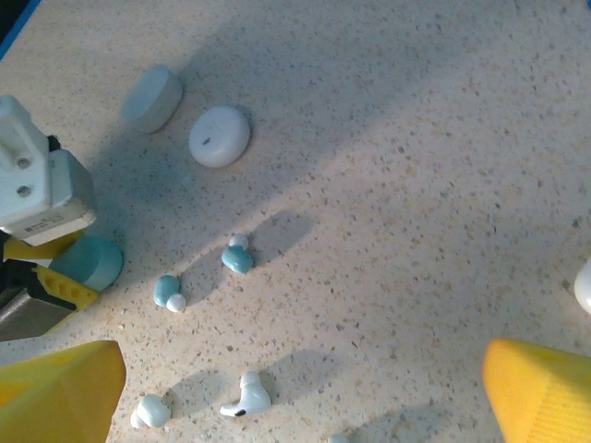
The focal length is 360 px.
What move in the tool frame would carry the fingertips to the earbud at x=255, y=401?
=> left 2.4 cm, down 9.8 cm and forward 6.3 cm
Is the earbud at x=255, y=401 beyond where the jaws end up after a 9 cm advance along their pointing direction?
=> no
